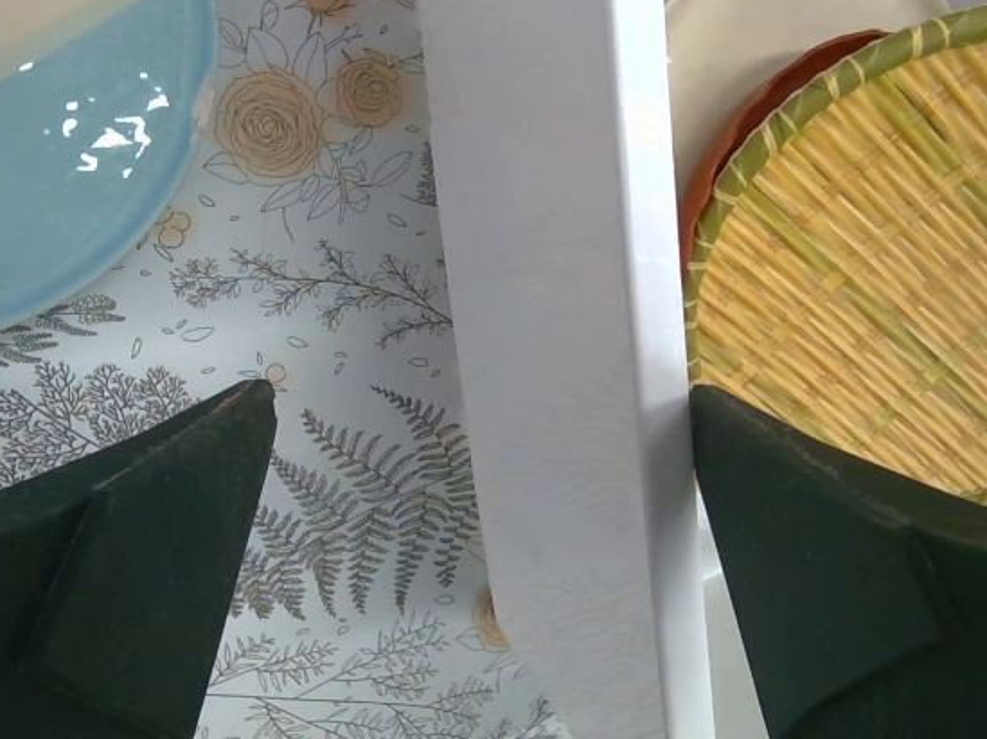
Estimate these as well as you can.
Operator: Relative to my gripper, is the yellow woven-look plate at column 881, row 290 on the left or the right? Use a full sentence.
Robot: With respect to the fingers, the yellow woven-look plate at column 881, row 290 is located on the right.
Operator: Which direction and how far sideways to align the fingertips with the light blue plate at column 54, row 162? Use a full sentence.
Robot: Measured left/right from the fingertips, the light blue plate at column 54, row 162 sits 5.6 inches to the left.
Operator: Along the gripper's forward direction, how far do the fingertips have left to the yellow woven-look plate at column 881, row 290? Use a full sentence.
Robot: For the fingertips to be even with the yellow woven-look plate at column 881, row 290, the arm must advance 2.9 inches.
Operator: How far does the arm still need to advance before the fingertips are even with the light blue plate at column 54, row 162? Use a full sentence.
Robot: Projected onto the approach axis, the distance from the fingertips to the light blue plate at column 54, row 162 comes to 4.0 inches.
